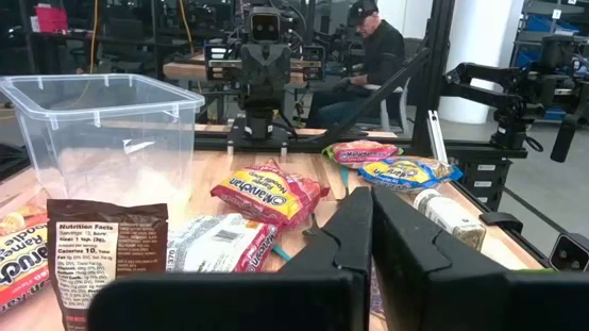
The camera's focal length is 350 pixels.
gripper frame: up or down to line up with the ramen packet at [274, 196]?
Shift down.

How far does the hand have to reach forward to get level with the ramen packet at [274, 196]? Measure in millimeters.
About 308 millimeters, forward only.

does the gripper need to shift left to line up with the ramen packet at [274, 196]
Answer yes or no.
yes

